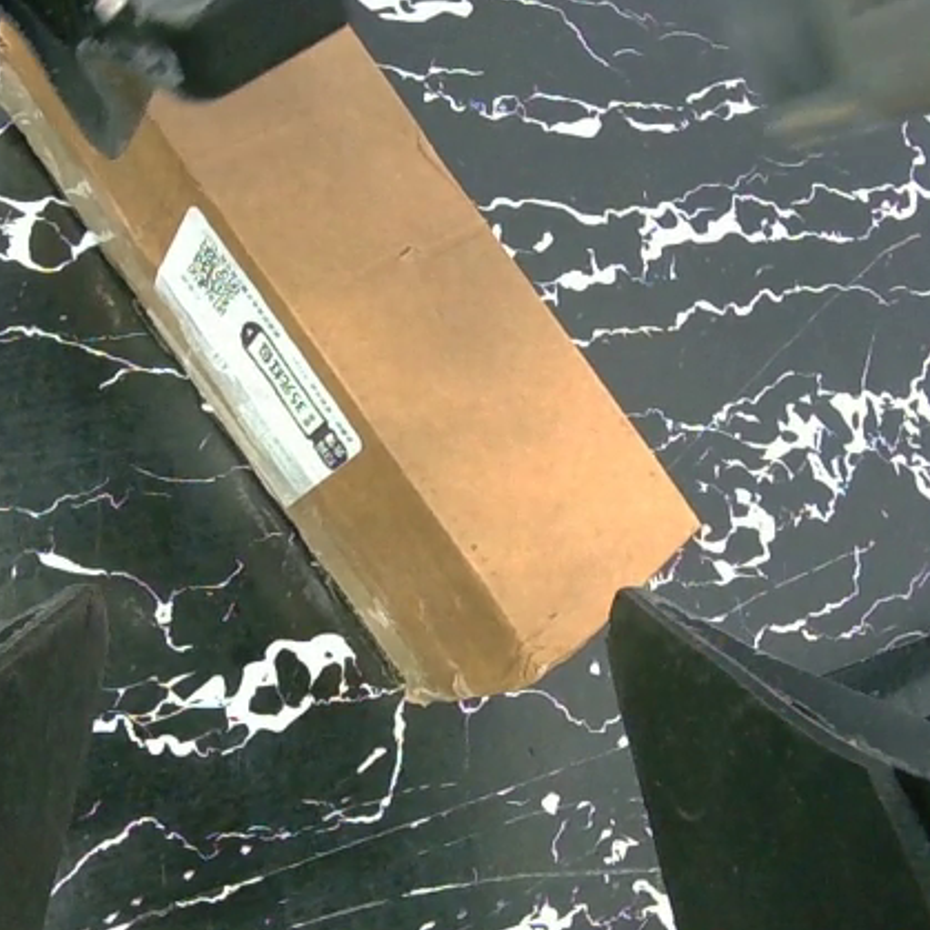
If the box at (298,245) moves to the left, does it get farther from the gripper?
[A] No
[B] Yes
-> B
Should the robot shift its gripper right or left to close the space between the gripper and the white label at (294,422)?
[A] right
[B] left
-> B
Looking at this photo, which direction (right or left) should the gripper shift to avoid the small QR code at (214,274)?
[A] right
[B] left
-> A
Which way, up or down in the image, would the white label at (294,422) have to slide to end up at the small QR code at (214,274)?
[A] down
[B] up
-> B
